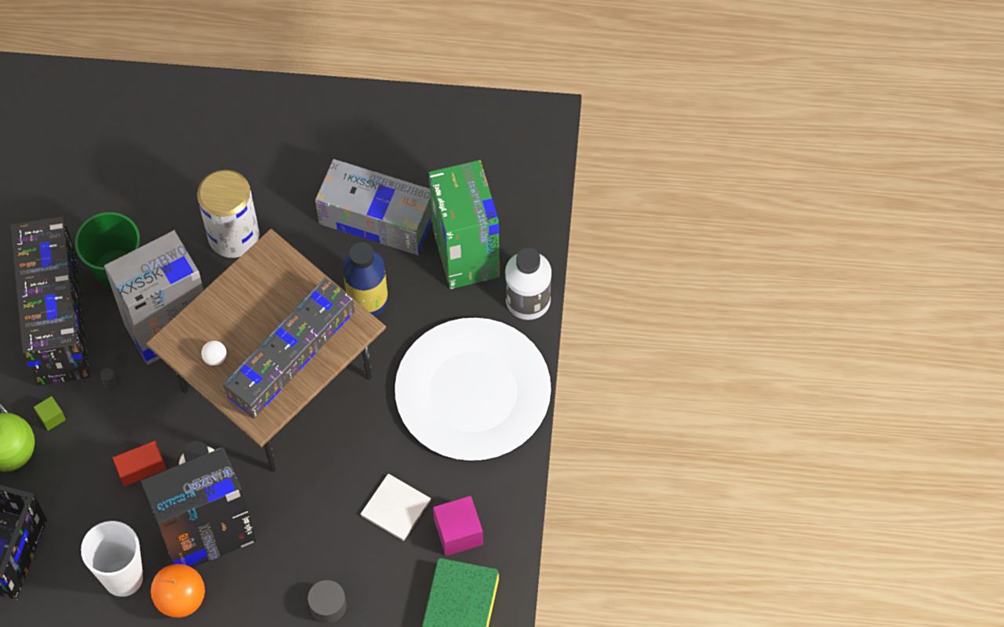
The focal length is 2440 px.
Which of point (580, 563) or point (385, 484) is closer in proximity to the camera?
point (385, 484)

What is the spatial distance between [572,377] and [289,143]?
0.789m

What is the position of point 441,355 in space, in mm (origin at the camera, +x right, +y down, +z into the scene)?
(-75, 53, 3069)

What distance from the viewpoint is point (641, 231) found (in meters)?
3.927

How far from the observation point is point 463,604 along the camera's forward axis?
9.516ft

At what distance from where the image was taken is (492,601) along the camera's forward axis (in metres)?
2.910

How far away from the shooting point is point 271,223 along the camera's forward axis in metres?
3.160

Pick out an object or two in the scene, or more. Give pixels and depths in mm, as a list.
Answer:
- ball (213, 353): 2889 mm

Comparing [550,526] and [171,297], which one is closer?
[171,297]

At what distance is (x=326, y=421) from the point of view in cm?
303.9

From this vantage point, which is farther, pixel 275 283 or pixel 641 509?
pixel 641 509

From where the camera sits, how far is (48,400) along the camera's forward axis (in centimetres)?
302.6

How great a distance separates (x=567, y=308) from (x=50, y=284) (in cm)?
108.2

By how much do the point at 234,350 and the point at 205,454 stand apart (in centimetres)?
14.9

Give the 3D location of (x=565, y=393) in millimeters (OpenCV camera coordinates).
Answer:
(100, 124, 3805)

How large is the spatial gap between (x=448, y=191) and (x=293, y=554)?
1.580 ft

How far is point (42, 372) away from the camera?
303.0 centimetres

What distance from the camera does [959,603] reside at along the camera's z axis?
11.979 ft
